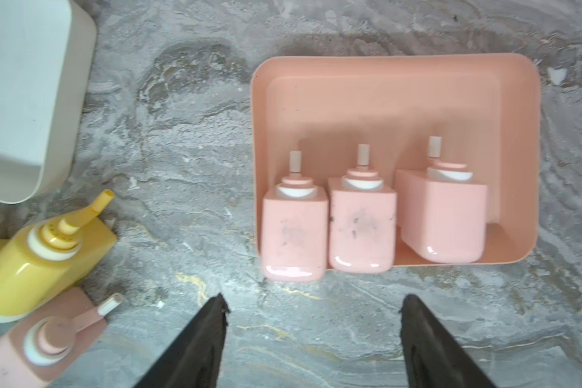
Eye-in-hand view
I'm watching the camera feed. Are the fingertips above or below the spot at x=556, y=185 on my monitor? below
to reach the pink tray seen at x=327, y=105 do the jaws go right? yep
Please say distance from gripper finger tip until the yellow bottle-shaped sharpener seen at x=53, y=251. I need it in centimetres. 24.2 cm
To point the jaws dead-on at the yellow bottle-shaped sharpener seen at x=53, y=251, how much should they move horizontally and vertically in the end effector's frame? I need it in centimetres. left: 20.7 cm, then down: 7.5 cm
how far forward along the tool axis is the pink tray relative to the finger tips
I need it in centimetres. 22.5 cm
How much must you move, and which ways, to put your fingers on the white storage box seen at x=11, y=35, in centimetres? left: 30.5 cm, then up: 6.1 cm, then forward: 23.4 cm
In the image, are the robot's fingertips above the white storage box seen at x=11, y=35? nope
